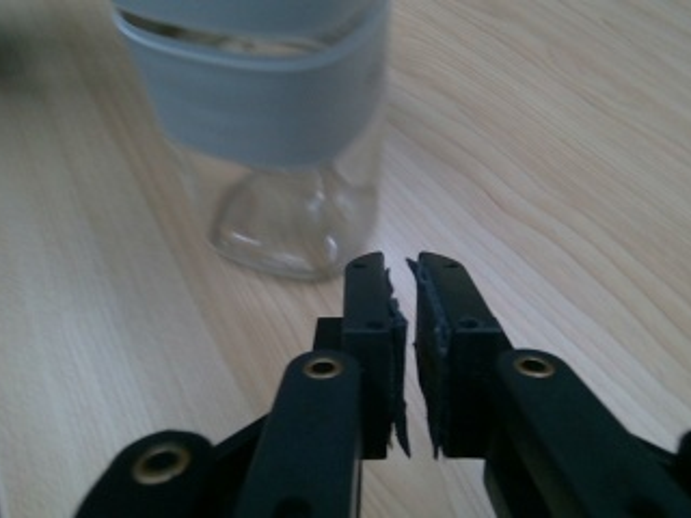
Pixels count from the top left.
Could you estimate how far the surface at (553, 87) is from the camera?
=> 28.5cm
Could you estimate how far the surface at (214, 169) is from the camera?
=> 24.4cm
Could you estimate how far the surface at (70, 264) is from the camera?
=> 21.2cm
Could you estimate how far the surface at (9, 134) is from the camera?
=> 26.3cm
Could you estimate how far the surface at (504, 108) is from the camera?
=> 27.3cm
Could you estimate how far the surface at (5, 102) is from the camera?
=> 28.0cm
